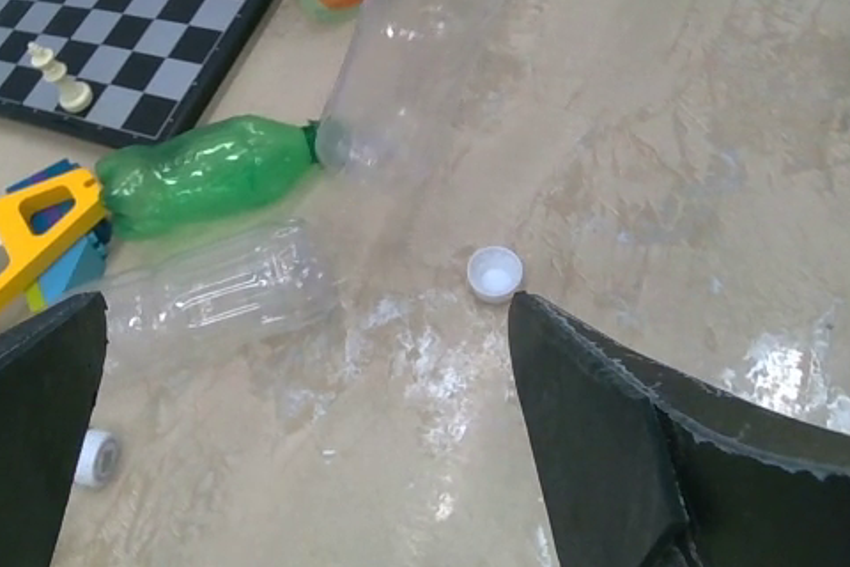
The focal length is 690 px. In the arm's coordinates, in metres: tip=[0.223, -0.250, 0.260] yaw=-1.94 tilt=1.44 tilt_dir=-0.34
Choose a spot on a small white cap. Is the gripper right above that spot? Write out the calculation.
Small white cap: pixel (494, 271)
Where the gripper would land: (454, 511)
Offset right in the image ~ 0.037 m
Offset up in the image ~ 0.125 m
Image right, in the arm's axes = (cos(yaw), sin(yaw)) = (cos(-1.94), sin(-1.94)) = (-0.361, -0.933)
Image up, in the arm's axes = (-sin(yaw), cos(yaw)) = (0.933, -0.361)
Move = offset right * image right + offset up * image up = 0.037 * (-0.361, -0.933) + 0.125 * (0.933, -0.361) = (0.103, -0.080) m
Target = tip + move = (0.223, -0.250) + (0.103, -0.080) = (0.326, -0.330) m
Distance to move = sqrt(0.103**2 + (-0.080)**2) = 0.130 m
Lined up (within 0.02 m)? 0.130 >= 0.02, so no
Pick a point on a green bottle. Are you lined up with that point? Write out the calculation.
Green bottle: pixel (222, 169)
Where the gripper would land: (454, 511)
Offset right in the image ~ -0.119 m
Offset up in the image ~ 0.196 m
Image right, in the arm's axes = (cos(yaw), sin(yaw)) = (cos(-1.94), sin(-1.94)) = (-0.361, -0.933)
Image up, in the arm's axes = (-sin(yaw), cos(yaw)) = (0.933, -0.361)
Move = offset right * image right + offset up * image up = -0.119 * (-0.361, -0.933) + 0.196 * (0.933, -0.361) = (0.226, 0.040) m
Target = tip + move = (0.223, -0.250) + (0.226, 0.040) = (0.449, -0.210) m
Distance to move = sqrt(0.226**2 + 0.040**2) = 0.230 m
Lined up (within 0.02 m)? 0.230 >= 0.02, so no
